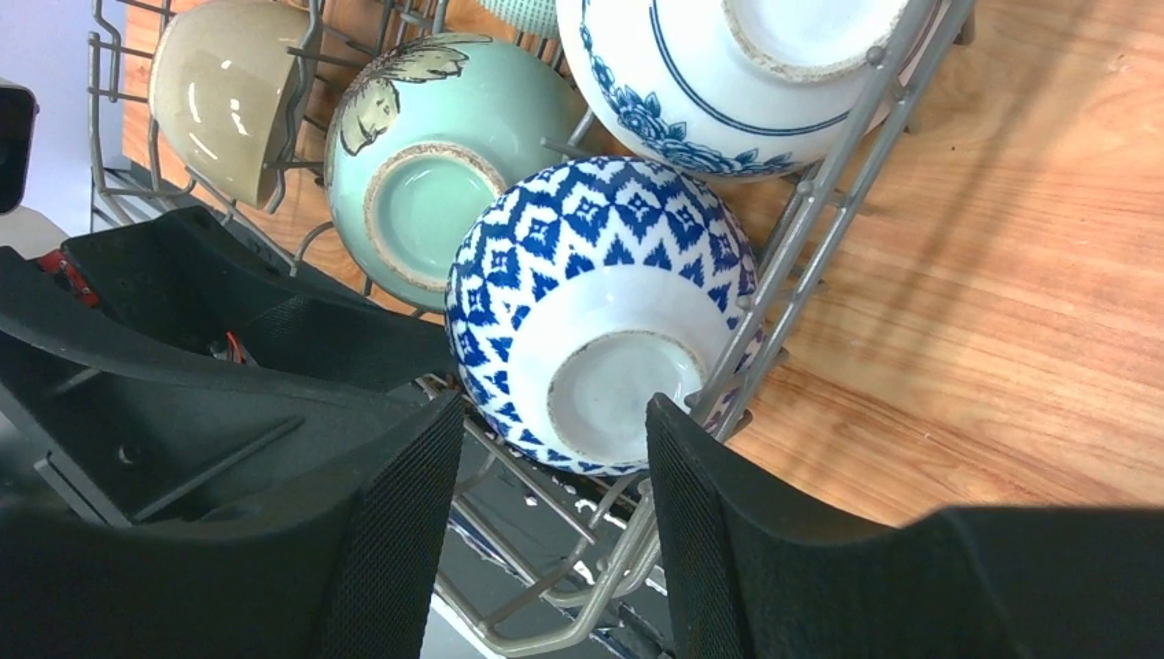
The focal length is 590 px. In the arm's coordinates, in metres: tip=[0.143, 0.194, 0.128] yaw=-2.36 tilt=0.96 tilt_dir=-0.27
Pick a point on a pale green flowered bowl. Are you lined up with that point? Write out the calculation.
Pale green flowered bowl: pixel (450, 109)
Where the gripper would land if lowered vertically: (606, 390)
Error right in the image ≈ -0.065 m
Error up in the image ≈ 0.090 m
Image right, in the arm's axes = (cos(yaw), sin(yaw)) = (cos(-2.36), sin(-2.36)) = (-0.710, -0.704)
Image up, in the arm's axes = (-sin(yaw), cos(yaw)) = (0.704, -0.710)
Move = error right · image right + error up · image up = -0.065 · (-0.710, -0.704) + 0.090 · (0.704, -0.710) = (0.110, -0.018) m
Target = tip + move = (0.143, 0.194) + (0.110, -0.018) = (0.253, 0.176) m
Length of the move = √(0.110² + (-0.018)²) = 0.111 m
Lined up (within 0.02 m)? 0.111 ≥ 0.02, so no
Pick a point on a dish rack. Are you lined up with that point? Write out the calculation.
Dish rack: pixel (627, 563)
Where the gripper would land if lowered vertically: (606, 390)
Error right in the image ≈ 0.008 m
Error up in the image ≈ -0.049 m
Image right, in the arm's axes = (cos(yaw), sin(yaw)) = (cos(-2.36), sin(-2.36)) = (-0.710, -0.704)
Image up, in the arm's axes = (-sin(yaw), cos(yaw)) = (0.704, -0.710)
Move = error right · image right + error up · image up = 0.008 · (-0.710, -0.704) + (-0.049) · (0.704, -0.710) = (-0.040, 0.029) m
Target = tip + move = (0.143, 0.194) + (-0.040, 0.029) = (0.103, 0.223) m
Length of the move = √((-0.040)² + 0.029²) = 0.049 m
Lined up (within 0.02 m)? 0.049 ≥ 0.02, so no
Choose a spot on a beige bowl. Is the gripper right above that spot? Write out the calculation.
Beige bowl: pixel (224, 76)
Where the gripper would land if lowered vertically: (606, 390)
Error right in the image ≈ -0.224 m
Error up in the image ≈ 0.132 m
Image right, in the arm's axes = (cos(yaw), sin(yaw)) = (cos(-2.36), sin(-2.36)) = (-0.710, -0.704)
Image up, in the arm's axes = (-sin(yaw), cos(yaw)) = (0.704, -0.710)
Move = error right · image right + error up · image up = -0.224 · (-0.710, -0.704) + 0.132 · (0.704, -0.710) = (0.252, 0.064) m
Target = tip + move = (0.143, 0.194) + (0.252, 0.064) = (0.395, 0.258) m
Length of the move = √(0.252² + 0.064²) = 0.260 m
Lined up (within 0.02 m)? 0.260 ≥ 0.02, so no
